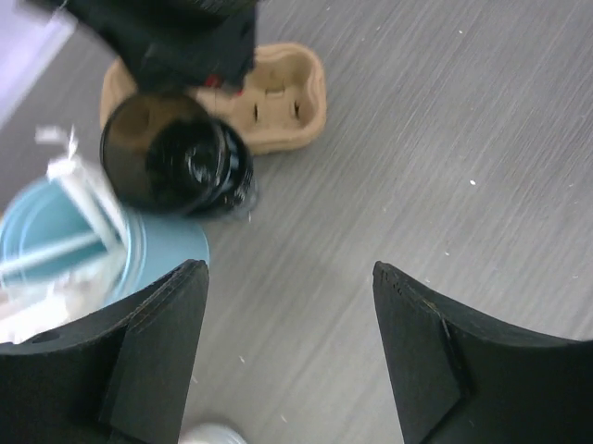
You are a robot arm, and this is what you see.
Between the spot at pixel column 211, row 179 and the spot at pixel column 305, row 210, what's closest to the camera?

the spot at pixel column 211, row 179

how far is the spot at pixel column 436, row 398 from the spot at pixel column 211, row 179 in real life
Roughly is fine.

about 22 cm

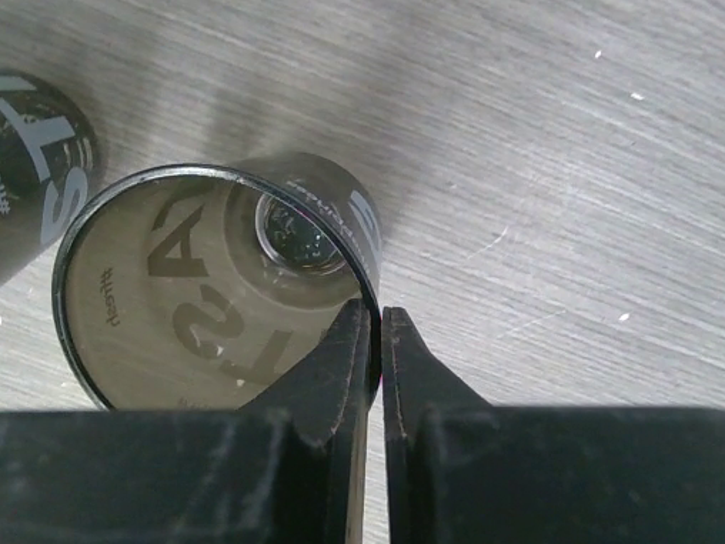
Between the spot at pixel column 317, row 33 and the spot at pixel column 513, row 369, what's closest to the camera?

the spot at pixel column 317, row 33

how far is the spot at pixel column 84, row 22 from the spot at pixel column 159, row 326 in real life
Roughly is fine.

about 12 cm

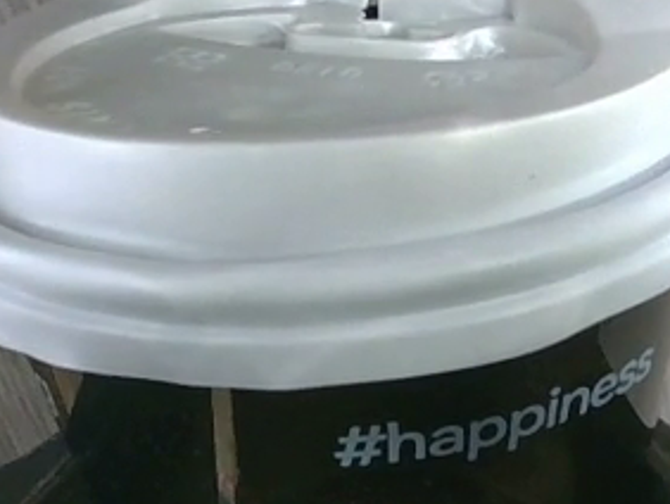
how far is the spot at pixel column 124, row 162 from the spot at pixel column 343, row 255 in real life
Roughly is fine.

about 2 cm

